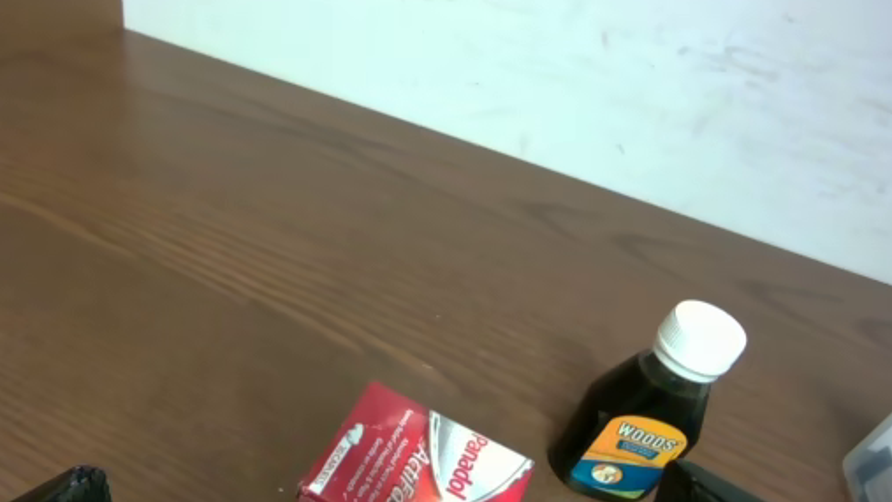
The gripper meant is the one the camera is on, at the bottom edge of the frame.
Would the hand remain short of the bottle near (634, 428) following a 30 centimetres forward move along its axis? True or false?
false
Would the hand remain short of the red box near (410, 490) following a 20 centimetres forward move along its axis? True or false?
false
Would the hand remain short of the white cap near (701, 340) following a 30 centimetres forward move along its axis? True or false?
false
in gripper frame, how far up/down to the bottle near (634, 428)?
The TCP, moving up or down in the tool frame to center on the bottle near (634, 428), needs to go 9.8 centimetres down.
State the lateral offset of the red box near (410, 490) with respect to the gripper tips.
Around 1.8 centimetres right.
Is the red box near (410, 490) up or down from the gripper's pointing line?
In the tool frame, pointing straight at the red box near (410, 490) requires the gripper to move down.
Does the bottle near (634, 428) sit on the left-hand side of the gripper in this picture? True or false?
false
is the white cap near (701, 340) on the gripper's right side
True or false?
true
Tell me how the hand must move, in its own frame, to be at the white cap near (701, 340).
Shift 13.5 centimetres right, 4.7 centimetres down and 12.8 centimetres forward.
